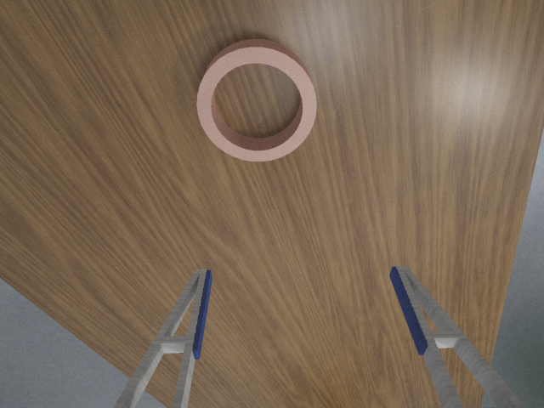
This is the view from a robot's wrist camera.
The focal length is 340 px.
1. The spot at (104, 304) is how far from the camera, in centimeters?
48.6
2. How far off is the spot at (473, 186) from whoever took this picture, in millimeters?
362
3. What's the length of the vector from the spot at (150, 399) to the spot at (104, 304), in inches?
93.6
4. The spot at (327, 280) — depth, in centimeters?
45.8
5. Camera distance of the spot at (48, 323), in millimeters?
1776
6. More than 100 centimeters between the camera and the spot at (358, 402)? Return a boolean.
false
